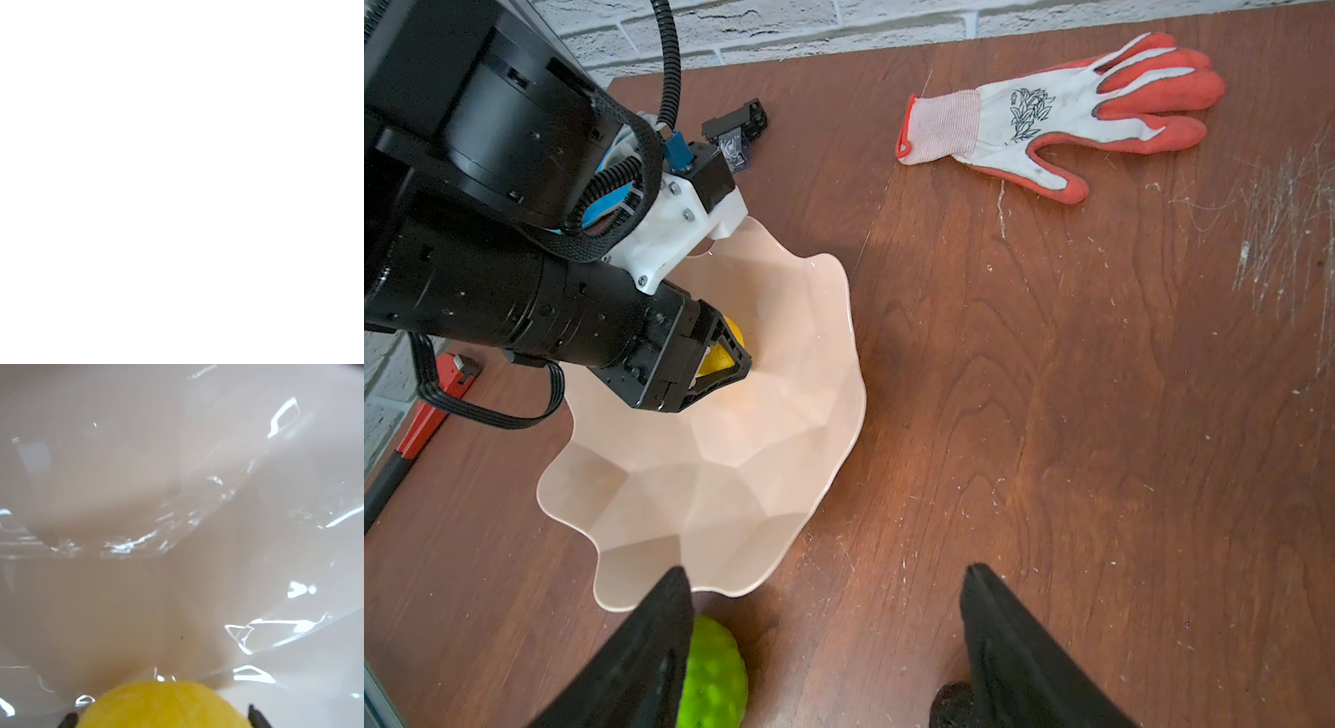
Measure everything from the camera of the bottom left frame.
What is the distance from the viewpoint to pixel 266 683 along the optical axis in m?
0.099

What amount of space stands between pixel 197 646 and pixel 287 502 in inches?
1.96

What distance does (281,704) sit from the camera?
0.102 metres

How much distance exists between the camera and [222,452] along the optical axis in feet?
0.201

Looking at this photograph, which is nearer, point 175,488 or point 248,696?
point 175,488

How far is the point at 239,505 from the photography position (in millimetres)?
67

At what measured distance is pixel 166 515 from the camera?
0.066 meters

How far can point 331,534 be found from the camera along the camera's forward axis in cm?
7.3

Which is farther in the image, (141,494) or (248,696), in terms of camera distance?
(248,696)

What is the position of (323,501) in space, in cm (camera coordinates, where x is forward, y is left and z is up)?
(6.8, -3.1, 0.9)

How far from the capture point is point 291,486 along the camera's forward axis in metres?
0.066

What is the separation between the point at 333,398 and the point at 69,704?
11.2 cm

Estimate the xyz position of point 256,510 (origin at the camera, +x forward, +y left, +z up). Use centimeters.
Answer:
(6.8, -1.6, 0.7)

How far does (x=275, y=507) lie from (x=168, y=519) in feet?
0.079

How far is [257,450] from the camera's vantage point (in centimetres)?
6.2

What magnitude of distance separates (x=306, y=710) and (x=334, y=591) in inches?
1.71

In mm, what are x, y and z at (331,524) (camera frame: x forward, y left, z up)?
(72, -34, 5)

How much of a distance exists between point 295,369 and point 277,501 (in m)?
0.025

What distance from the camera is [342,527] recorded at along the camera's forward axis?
7.2 centimetres

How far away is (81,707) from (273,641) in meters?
0.067
